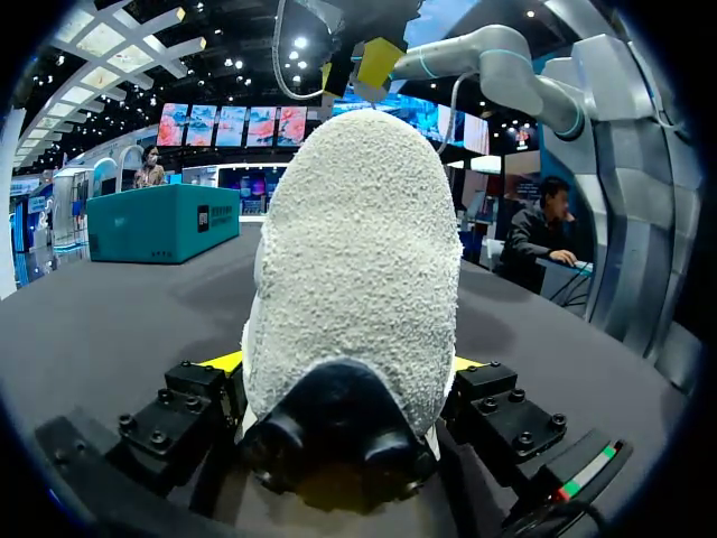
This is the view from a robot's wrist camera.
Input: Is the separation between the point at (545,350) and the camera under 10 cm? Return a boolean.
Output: False
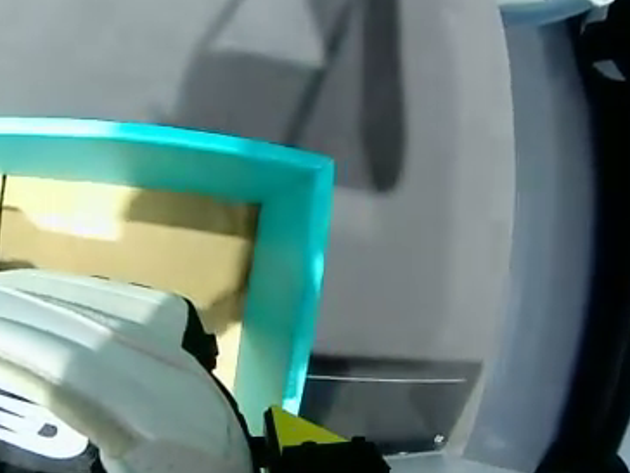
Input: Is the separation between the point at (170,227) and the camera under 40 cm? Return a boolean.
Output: True
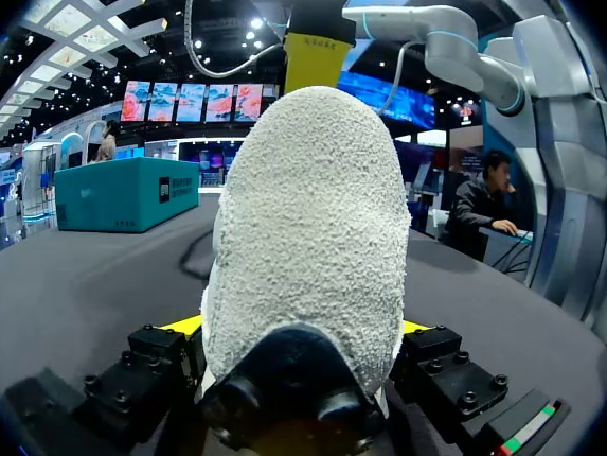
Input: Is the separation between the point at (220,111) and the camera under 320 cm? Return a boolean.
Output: False
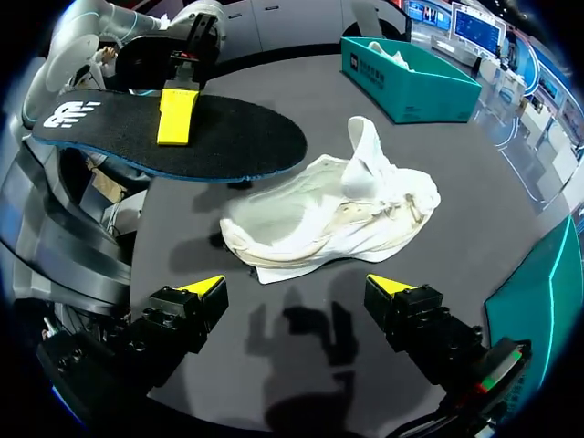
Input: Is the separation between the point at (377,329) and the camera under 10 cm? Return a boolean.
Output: False
